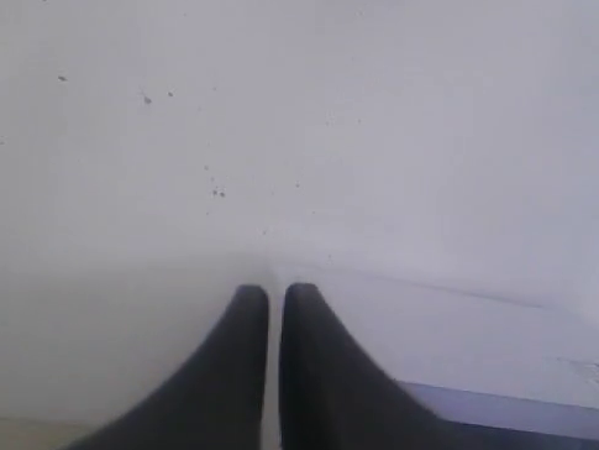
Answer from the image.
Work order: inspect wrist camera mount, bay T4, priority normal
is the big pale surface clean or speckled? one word Speckled
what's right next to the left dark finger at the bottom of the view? the other dark finger
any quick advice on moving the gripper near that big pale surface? go slowly, avoid scraping it
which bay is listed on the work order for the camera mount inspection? The work order lists bay T4.
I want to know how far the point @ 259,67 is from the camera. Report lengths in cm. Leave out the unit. 60.7
